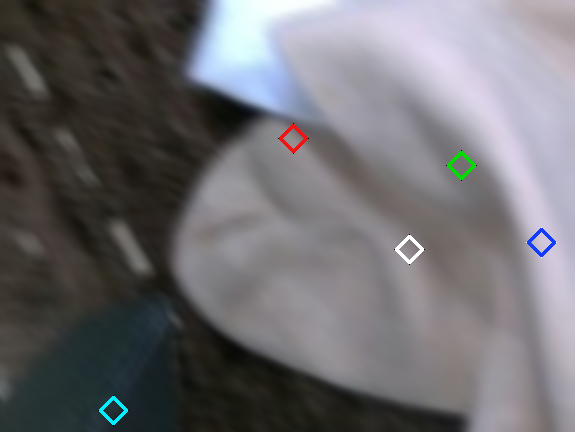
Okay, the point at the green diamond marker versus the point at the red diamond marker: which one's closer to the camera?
the point at the green diamond marker
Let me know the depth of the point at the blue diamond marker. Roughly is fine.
0.13 m
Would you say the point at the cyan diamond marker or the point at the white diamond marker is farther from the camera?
the point at the white diamond marker
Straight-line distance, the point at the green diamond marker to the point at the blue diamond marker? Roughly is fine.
0.02 m
